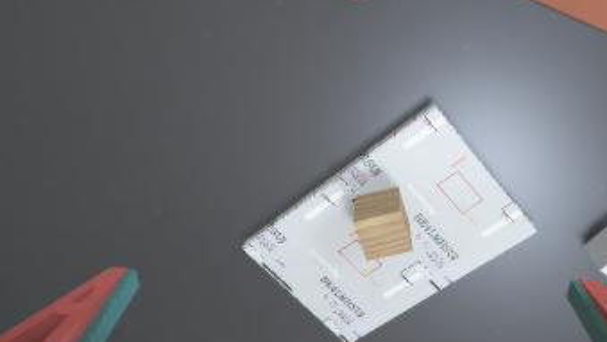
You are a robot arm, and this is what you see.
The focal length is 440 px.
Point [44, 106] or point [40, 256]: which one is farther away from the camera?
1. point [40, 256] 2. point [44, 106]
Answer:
1.
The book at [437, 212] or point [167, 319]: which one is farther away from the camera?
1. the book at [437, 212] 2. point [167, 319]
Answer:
2.
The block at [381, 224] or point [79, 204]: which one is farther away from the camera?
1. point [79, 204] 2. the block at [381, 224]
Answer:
1.
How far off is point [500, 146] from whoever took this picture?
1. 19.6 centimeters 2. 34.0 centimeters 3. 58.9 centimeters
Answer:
2.
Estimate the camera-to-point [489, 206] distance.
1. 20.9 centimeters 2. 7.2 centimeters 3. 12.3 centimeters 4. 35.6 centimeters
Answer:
4.
